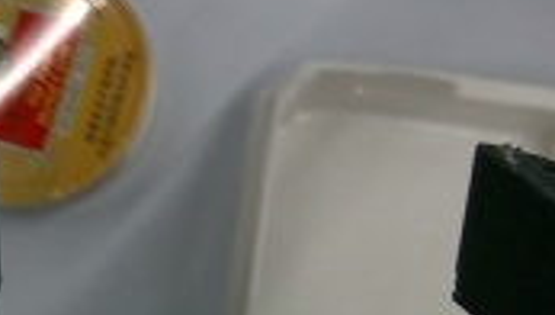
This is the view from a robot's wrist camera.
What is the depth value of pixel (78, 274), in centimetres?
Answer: 19.8 cm
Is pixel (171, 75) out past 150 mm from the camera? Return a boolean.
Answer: true
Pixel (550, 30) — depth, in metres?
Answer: 0.221 m
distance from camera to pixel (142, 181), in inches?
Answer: 8.0 in
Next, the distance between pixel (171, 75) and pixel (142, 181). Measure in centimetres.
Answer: 3.3 cm
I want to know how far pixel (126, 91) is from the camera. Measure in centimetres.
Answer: 17.9 cm
